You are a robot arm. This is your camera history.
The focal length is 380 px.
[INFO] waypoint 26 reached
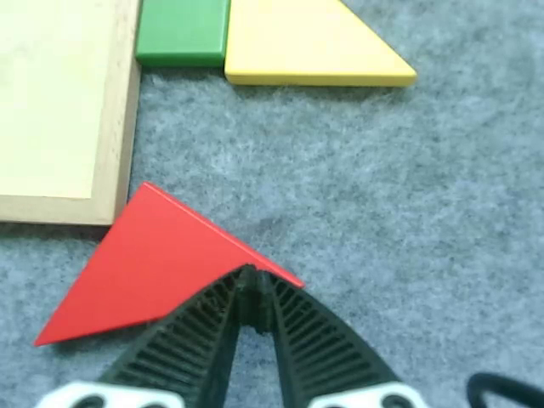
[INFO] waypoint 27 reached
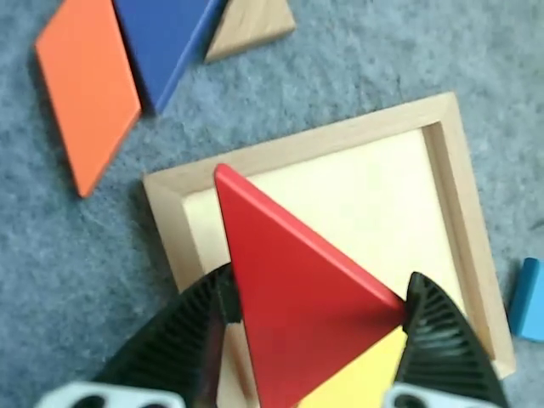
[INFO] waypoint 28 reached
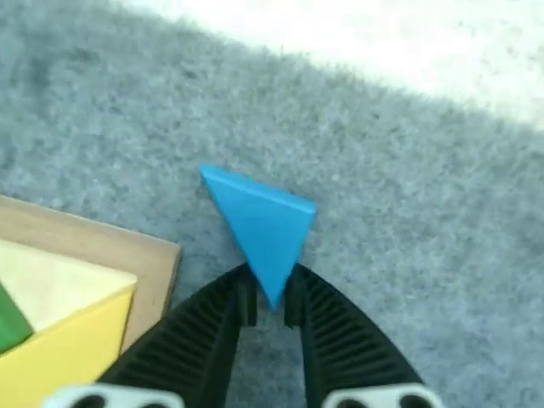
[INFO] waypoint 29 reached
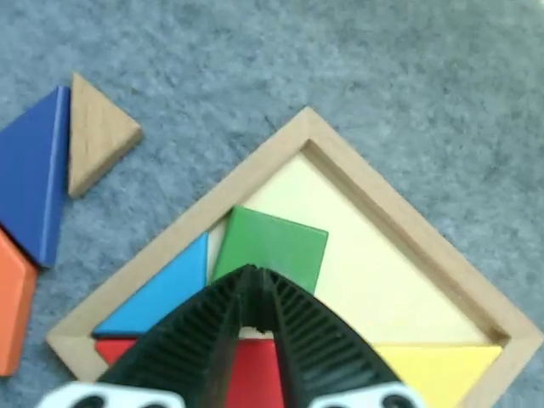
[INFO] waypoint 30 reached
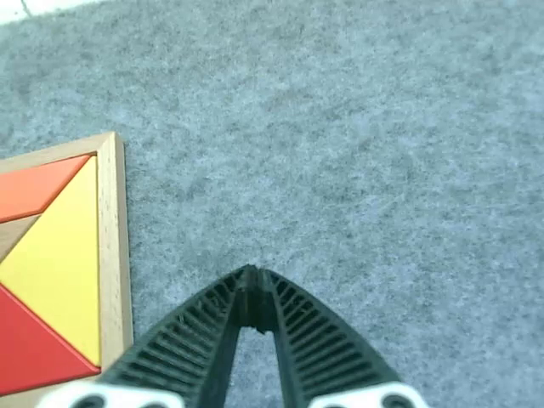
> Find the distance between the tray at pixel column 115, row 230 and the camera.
About 16.6cm
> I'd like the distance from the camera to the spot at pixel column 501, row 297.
About 14.3cm
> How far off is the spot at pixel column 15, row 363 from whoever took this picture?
About 14.9cm
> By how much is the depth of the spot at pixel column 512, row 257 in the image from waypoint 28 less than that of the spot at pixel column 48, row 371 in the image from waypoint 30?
2.9cm
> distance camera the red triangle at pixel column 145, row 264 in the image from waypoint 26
About 12.8cm
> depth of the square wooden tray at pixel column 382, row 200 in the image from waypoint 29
About 13.9cm
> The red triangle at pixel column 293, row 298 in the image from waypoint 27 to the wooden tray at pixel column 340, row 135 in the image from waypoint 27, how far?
About 6.3cm
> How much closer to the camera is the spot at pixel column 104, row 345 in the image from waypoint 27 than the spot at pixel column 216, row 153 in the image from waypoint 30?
5.2cm
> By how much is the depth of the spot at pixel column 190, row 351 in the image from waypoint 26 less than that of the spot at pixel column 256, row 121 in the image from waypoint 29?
6.1cm
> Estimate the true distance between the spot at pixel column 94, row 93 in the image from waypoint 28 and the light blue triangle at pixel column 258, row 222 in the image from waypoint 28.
About 5.7cm
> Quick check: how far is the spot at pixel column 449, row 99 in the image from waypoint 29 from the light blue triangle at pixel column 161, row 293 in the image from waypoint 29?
About 13.5cm
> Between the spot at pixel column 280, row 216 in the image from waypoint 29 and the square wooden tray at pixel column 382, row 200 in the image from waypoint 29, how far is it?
About 3.8cm
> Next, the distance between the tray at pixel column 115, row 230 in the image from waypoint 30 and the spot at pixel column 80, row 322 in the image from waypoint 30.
About 3.9cm
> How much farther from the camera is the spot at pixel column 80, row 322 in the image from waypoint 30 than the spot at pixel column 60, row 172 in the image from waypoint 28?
4.1cm
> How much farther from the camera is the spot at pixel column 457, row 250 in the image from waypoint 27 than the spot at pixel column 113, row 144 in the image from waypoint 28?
4.6cm
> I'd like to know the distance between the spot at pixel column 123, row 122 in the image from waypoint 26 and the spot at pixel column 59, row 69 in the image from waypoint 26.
About 4.0cm
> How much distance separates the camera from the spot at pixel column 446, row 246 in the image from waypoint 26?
About 13.0cm
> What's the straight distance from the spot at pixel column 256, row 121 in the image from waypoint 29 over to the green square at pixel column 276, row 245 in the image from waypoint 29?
About 5.0cm
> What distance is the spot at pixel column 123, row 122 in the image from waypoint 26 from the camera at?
About 13.7cm
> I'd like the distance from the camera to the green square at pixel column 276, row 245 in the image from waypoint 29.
About 13.1cm
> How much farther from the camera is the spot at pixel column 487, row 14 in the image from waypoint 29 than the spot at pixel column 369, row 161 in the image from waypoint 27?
2.4cm
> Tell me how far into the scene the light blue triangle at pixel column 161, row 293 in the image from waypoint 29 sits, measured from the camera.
About 12.6cm
